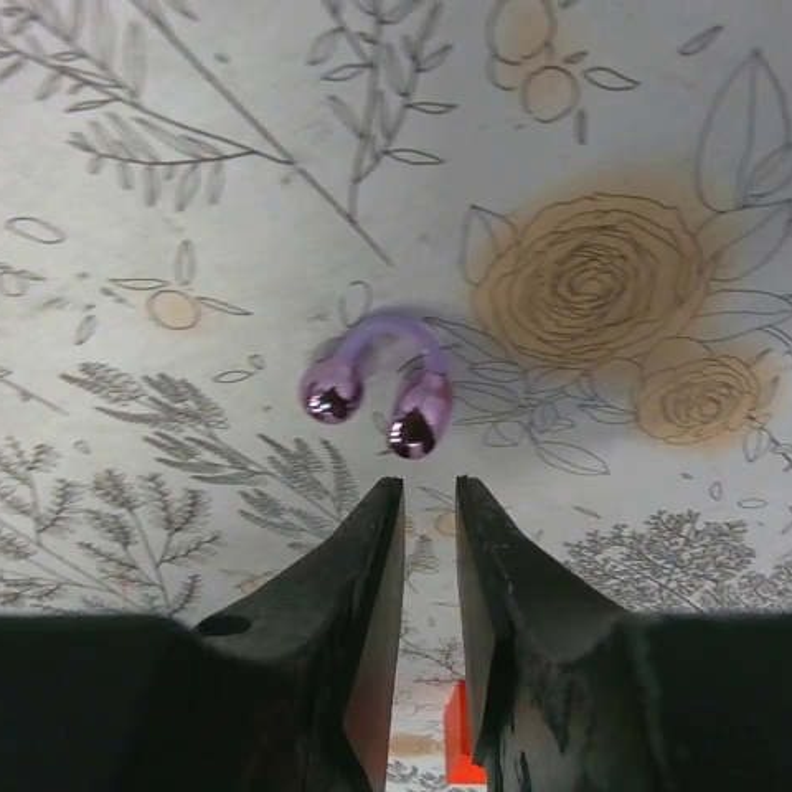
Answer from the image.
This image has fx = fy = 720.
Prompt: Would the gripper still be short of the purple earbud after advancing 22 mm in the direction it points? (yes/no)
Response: no

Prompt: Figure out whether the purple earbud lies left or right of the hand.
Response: left

